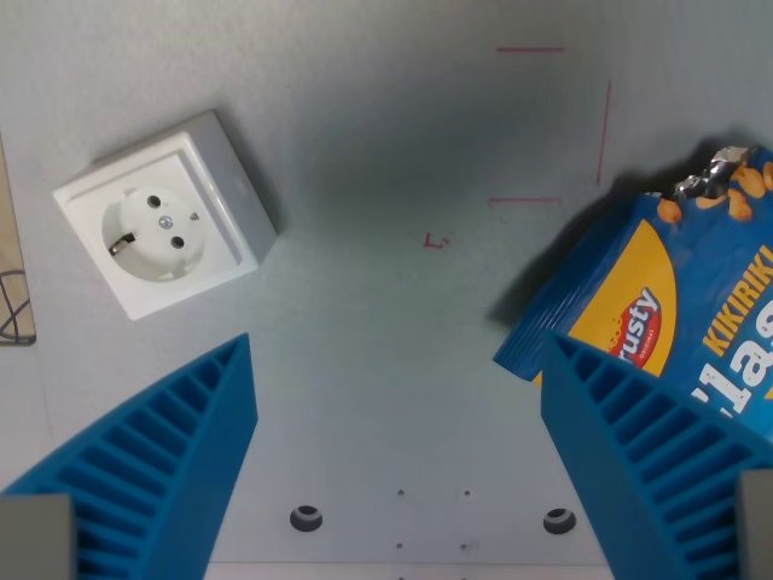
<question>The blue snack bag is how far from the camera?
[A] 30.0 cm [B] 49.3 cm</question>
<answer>[A]</answer>
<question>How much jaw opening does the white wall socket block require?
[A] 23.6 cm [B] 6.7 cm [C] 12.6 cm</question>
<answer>[B]</answer>
